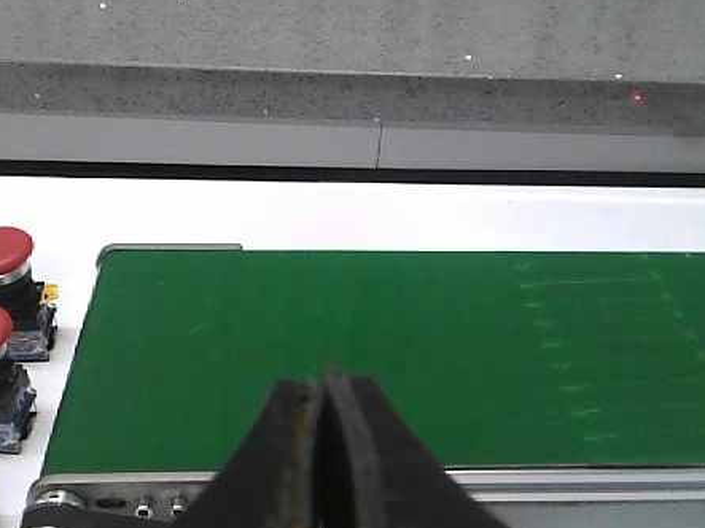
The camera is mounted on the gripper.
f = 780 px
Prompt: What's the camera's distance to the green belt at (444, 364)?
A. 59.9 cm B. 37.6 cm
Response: B. 37.6 cm

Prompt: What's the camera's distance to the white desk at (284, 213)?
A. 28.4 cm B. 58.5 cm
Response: B. 58.5 cm

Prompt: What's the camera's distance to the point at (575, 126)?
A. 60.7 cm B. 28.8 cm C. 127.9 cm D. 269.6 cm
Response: A. 60.7 cm

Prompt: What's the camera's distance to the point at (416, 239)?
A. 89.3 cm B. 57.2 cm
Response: B. 57.2 cm

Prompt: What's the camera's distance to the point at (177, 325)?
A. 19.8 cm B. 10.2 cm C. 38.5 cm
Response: C. 38.5 cm

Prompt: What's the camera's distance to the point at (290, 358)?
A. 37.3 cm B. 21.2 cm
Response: A. 37.3 cm

